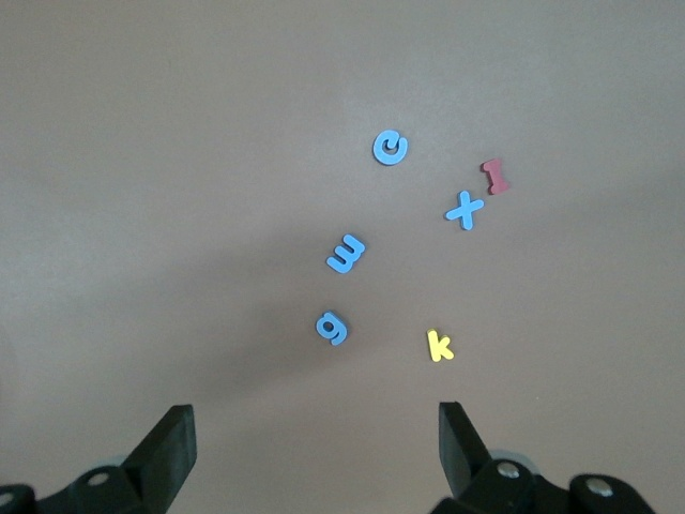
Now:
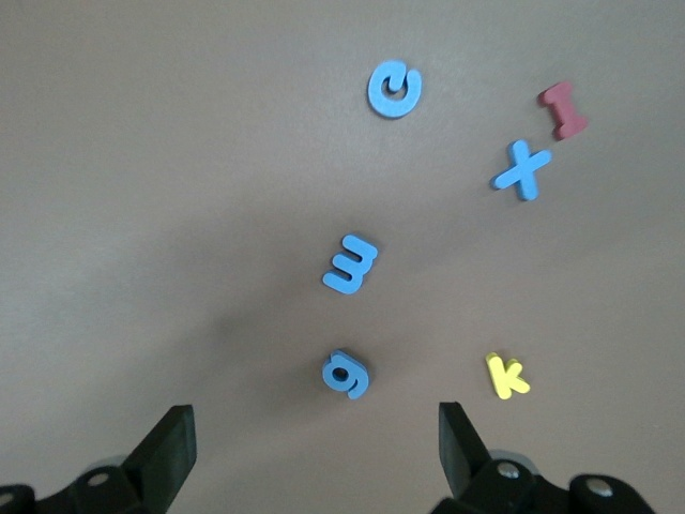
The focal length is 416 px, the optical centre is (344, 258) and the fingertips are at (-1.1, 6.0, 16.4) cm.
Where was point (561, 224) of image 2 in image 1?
[486, 249]
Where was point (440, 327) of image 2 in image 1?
[399, 305]
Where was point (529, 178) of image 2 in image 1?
[468, 215]
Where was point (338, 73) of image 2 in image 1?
[357, 132]
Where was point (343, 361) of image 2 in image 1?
[331, 318]
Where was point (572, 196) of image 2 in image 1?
[495, 232]
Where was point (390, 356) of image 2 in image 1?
[363, 319]
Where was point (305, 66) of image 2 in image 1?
[336, 125]
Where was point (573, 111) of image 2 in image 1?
[500, 178]
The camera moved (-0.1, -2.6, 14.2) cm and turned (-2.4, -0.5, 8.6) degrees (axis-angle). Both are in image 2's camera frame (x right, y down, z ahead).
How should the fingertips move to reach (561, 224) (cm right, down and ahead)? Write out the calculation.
In image 1: (486, 249)
Lens distortion: small
With the camera's turn undone = (486, 249) rotated by (2.4, 0.5, -8.6) degrees = (486, 210)
Disparity in x = 486 - 561 = -75 px
Pixels from centre = 486 - 344 = 142 px
Depth = (focal length × move right - pixels from centre × move ahead) / disparity = (416 × (-0.1) - 142 × 14.2) / (-75) = (-41.6 - 2016.4) / (-75) = -2058 / (-75) = 27.4 cm
Right of the camera ≈ 14.4 cm
Down from the camera ≈ -2.3 cm
Offset = (right, down, depth) - fingertips = (14.4, -2.3, 27.4) - (-1.1, 6.0, 16.4) = (15.5, -8.3, 11.0) cm
Between the fingers? no
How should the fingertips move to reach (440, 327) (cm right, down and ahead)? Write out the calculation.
In image 1: (399, 305)
Lens distortion: small
With the camera's turn undone = (399, 305) rotated by (2.4, 0.5, -8.6) degrees = (408, 279)
Disparity in y = 279 - 327 = -48 px
Pixels from centre = 279 - 258 = 21 px
Depth = (focal length × move down - pixels from centre × move ahead) / disparity = (416 × (-2.6) - 21 × 14.2) / (-48) = (-1081.6 - 298.2) / (-48) = -1379.8 / (-48) = 28.7 cm
Right of the camera = (x - centre x) × depth / focal length = (440 - 344) × 28.7 / 416 = 6.6 cm
Down from the camera = (y - centre y) × depth / focal length = (327 - 258) × 28.7 / 416 = 4.8 cm
Offset = (right, down, depth) - fingertips = (6.6, 4.8, 28.7) - (-1.1, 6.0, 16.4) = (7.7, -1.2, 12.3) cm
Between the fingers? no
